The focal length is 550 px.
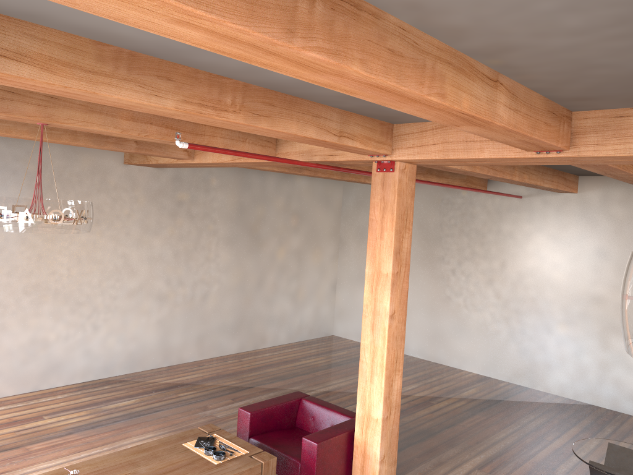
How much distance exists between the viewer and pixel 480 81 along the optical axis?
2726mm

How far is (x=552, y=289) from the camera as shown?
8563 mm

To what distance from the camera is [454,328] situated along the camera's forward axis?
967cm

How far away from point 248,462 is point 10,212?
2615mm

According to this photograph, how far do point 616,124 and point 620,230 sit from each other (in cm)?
512

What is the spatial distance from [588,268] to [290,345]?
5371 mm

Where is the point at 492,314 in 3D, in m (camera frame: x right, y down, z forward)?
(2.97, 1.72, 9.20)

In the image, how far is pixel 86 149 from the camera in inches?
295

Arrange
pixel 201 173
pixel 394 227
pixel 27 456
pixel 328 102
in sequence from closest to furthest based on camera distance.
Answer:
pixel 328 102, pixel 394 227, pixel 27 456, pixel 201 173

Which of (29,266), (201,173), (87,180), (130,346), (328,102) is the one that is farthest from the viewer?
(201,173)

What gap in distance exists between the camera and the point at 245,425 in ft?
17.6

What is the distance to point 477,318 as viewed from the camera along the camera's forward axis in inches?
370

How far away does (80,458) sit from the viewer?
5413 millimetres

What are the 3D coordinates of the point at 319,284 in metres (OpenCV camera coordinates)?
(0.06, 1.48, 11.14)

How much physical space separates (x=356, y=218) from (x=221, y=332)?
12.0 ft

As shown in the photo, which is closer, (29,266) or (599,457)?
(599,457)

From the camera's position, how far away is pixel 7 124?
5170mm

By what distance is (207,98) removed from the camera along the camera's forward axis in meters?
3.30

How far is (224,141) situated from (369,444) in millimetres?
3084

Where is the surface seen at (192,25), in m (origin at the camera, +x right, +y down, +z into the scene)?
(-0.37, -0.55, 1.61)

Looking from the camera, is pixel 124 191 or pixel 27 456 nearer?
pixel 27 456

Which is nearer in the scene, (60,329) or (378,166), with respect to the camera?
(378,166)

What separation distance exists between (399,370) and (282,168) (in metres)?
3.72
